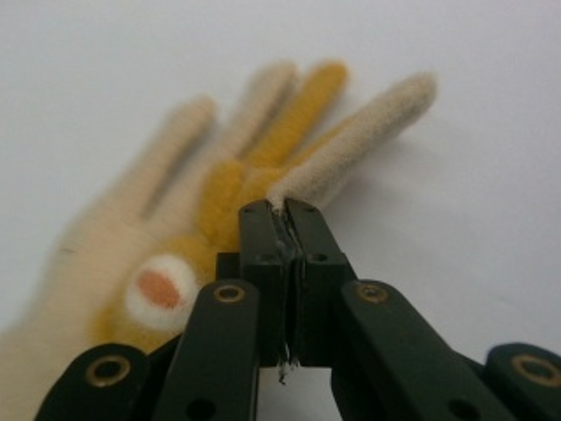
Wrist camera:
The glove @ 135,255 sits 12.2cm from the camera.
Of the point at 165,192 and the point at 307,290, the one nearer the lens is the point at 307,290.
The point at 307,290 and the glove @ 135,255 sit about 7.0cm from each other.
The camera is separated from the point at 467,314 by 13.0cm.
